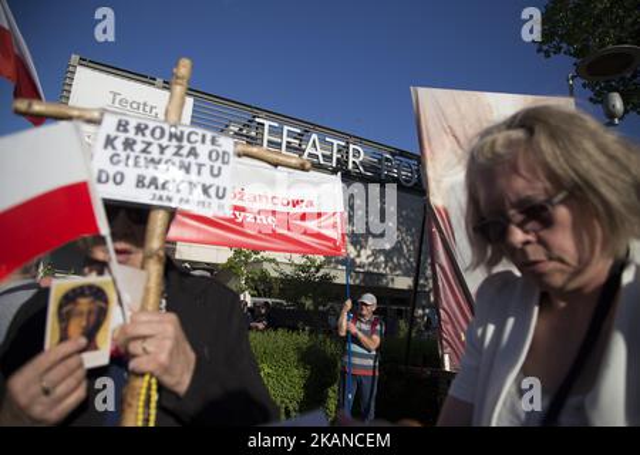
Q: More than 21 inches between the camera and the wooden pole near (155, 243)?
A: Yes
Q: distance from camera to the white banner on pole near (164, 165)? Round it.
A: 33 inches
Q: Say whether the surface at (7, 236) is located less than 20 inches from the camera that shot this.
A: No
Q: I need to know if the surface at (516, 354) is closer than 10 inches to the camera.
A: No
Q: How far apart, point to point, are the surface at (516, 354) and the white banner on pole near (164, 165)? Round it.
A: 27 inches
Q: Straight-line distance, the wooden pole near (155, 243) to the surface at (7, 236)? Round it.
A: 8 inches
